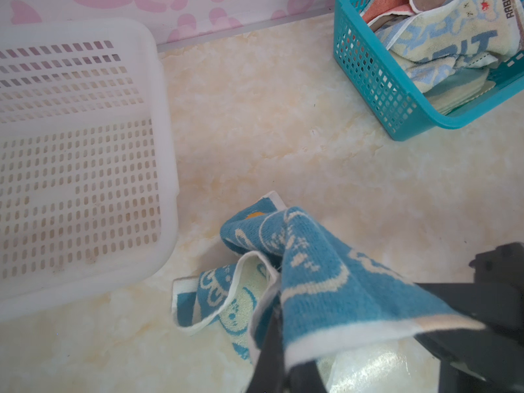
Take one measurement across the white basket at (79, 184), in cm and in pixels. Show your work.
Real span ≈ 26.2 cm
Edges: (78, 21), (78, 298)
Span in the image = 298 − 21 = 277 px
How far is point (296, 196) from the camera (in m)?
0.316
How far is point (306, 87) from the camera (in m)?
0.370
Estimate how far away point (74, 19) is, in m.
0.314
